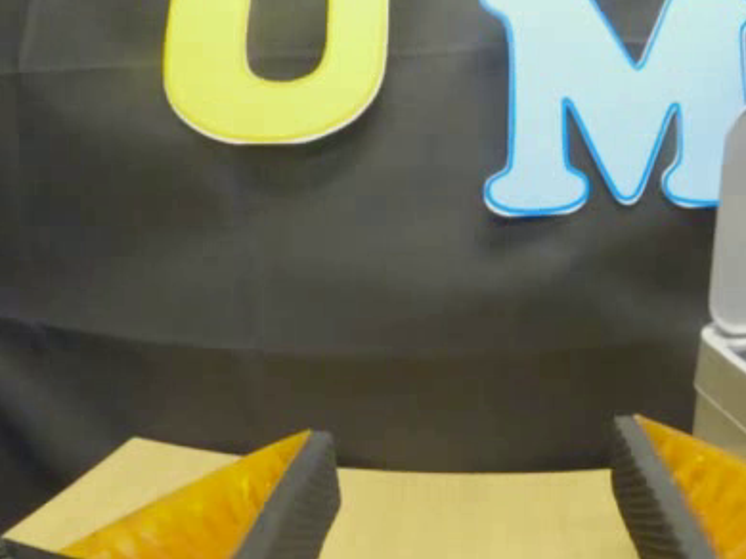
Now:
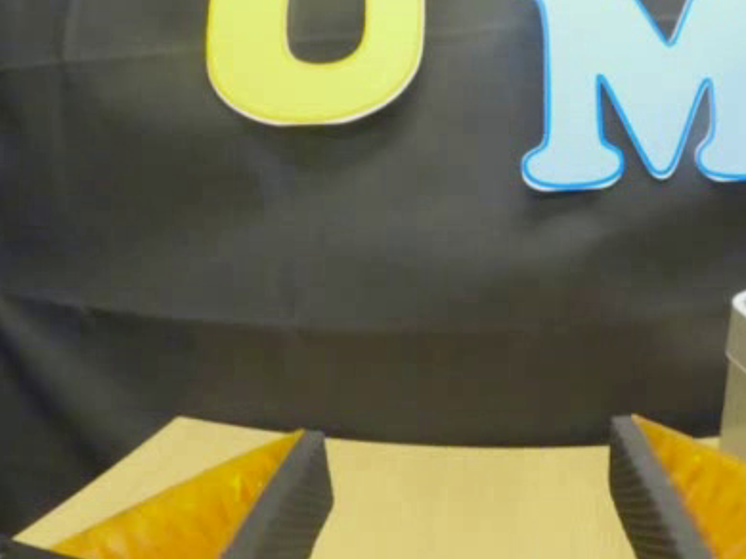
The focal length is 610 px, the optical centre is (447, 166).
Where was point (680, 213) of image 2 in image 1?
[644, 240]
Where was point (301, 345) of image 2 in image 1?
[258, 369]
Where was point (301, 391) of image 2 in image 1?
[258, 415]
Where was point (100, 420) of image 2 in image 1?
[54, 439]
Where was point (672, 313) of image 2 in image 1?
[637, 341]
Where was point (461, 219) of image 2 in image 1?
[423, 242]
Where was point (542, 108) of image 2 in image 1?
[506, 130]
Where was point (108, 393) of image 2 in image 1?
[62, 412]
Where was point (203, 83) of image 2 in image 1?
[160, 98]
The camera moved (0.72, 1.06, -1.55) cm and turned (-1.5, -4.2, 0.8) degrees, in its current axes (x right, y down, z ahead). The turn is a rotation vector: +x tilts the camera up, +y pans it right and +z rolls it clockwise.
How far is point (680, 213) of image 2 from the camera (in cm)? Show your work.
Same point in image 1: (644, 240)
Lens distortion: too large to triangulate
Estimated depth ≈ 68.0 cm
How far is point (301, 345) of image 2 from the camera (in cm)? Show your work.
Same point in image 1: (258, 369)
Lens distortion: too large to triangulate
Estimated depth ≈ 73.0 cm
